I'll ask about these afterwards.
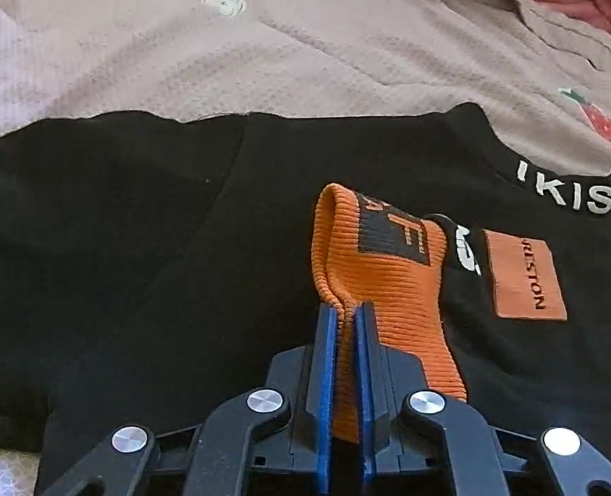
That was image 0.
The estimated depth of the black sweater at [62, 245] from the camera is 14.3 centimeters.
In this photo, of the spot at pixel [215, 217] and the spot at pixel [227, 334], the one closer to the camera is the spot at pixel [227, 334].
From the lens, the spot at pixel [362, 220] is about 14.2 centimeters away.
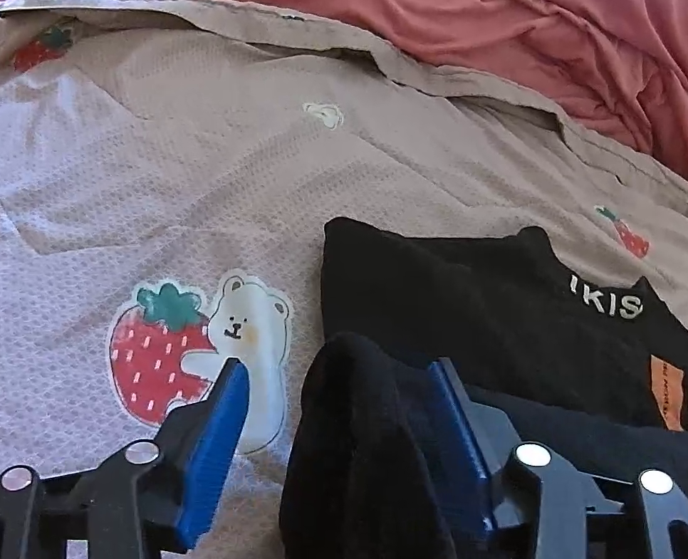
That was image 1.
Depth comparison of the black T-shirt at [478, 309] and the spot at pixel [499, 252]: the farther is the spot at pixel [499, 252].
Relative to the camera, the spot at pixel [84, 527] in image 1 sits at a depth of 6.2 centimeters.
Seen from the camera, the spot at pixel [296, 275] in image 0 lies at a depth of 15.8 centimeters.
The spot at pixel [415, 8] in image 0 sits 32.8 centimeters from the camera.
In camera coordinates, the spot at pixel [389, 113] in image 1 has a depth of 36.6 centimeters.
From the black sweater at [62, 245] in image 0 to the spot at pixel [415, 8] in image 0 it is 33.4 centimeters.
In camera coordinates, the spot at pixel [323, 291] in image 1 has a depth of 21.5 centimeters.
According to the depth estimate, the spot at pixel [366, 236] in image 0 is 14.0 centimeters from the camera.
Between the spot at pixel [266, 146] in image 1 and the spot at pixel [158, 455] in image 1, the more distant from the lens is the spot at pixel [266, 146] in image 1.
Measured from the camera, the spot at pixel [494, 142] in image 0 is 22.5 centimeters away.
